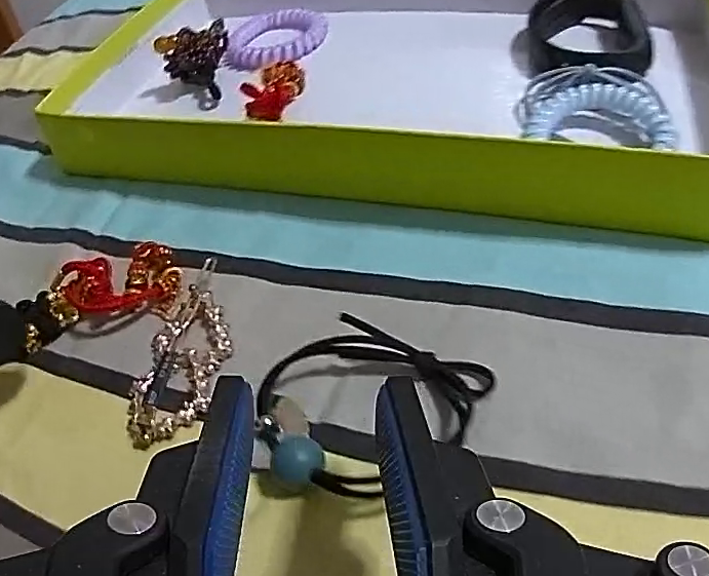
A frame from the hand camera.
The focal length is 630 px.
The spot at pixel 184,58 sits 10.6 in from the camera.
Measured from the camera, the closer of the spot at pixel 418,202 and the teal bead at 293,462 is the teal bead at 293,462.
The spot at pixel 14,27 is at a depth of 36.6 in.
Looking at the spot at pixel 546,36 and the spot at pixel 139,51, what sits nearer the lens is the spot at pixel 546,36.
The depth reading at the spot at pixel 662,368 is 6.1 in.
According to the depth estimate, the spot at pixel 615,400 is 6.0 in from the camera.
